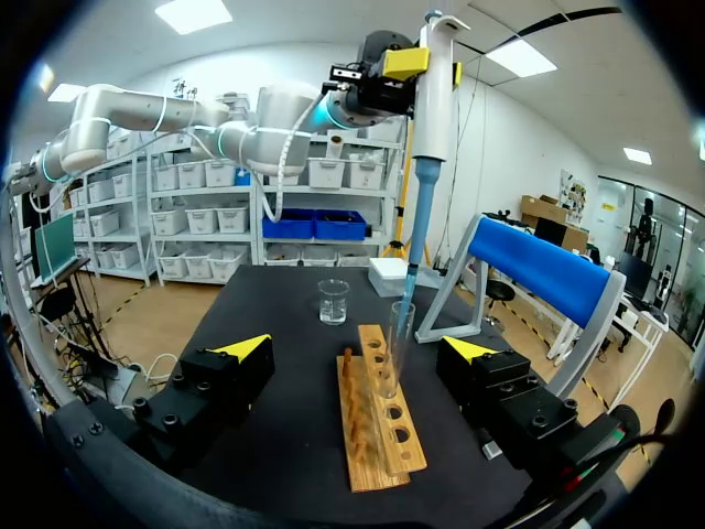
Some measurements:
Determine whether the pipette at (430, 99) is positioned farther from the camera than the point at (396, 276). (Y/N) N
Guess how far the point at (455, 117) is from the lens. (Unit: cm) ~218.4 cm
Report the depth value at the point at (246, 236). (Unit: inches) ~72.5 in
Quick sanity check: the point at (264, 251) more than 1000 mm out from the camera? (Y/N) Y
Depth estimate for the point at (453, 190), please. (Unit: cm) ~247.1 cm
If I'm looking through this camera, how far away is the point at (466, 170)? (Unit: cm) ~245.2 cm
